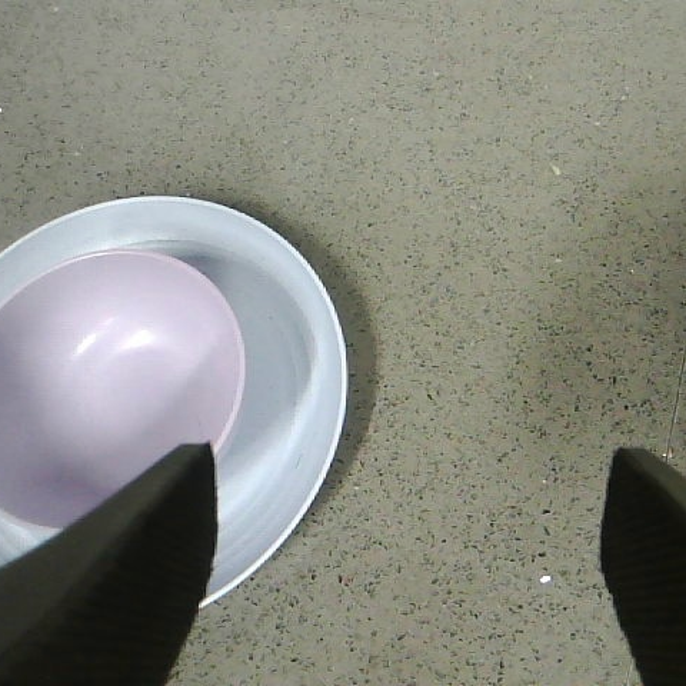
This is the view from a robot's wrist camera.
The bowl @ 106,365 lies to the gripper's left.
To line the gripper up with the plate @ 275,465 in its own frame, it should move 0.070 m left and 0.126 m down.
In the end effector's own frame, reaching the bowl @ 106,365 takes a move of 0.163 m left, 0.087 m down and 0.245 m forward.
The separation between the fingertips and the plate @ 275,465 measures 0.252 m.
